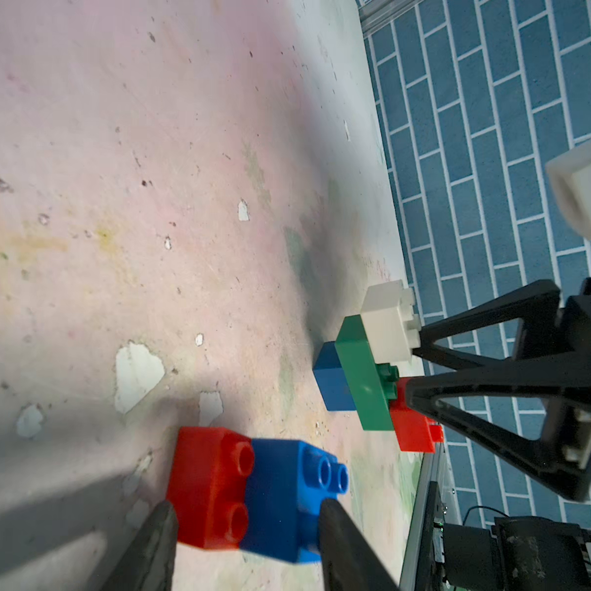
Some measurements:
Tell me if the lego at (213, 464) is wider than 1 cm. Answer yes or no.
yes
How far back from the lens is the lego at (213, 464)?
9.4 cm
